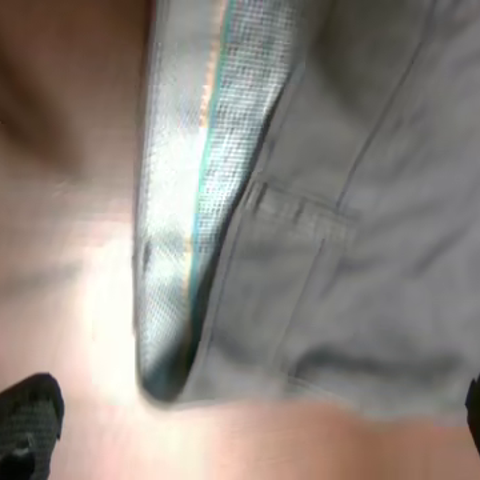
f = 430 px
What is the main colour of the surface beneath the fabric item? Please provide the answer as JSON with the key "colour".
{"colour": "brown"}
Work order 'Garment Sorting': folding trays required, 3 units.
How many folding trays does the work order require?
The work order requires 3 units.
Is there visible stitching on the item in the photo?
Yes, there are visible lines of stitching on the item.
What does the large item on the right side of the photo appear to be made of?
It appears to be made of woven fabric.
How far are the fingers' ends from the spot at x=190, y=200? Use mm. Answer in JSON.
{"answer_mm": 79}
